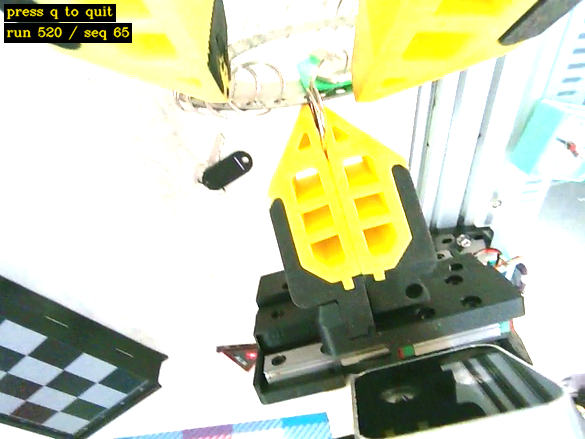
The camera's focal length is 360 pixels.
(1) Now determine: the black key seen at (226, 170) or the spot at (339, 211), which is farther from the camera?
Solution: black key seen at (226, 170)
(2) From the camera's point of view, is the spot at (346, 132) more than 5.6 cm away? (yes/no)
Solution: Yes
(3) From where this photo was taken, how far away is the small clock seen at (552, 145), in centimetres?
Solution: 30.0
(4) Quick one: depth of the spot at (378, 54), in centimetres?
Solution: 6.9
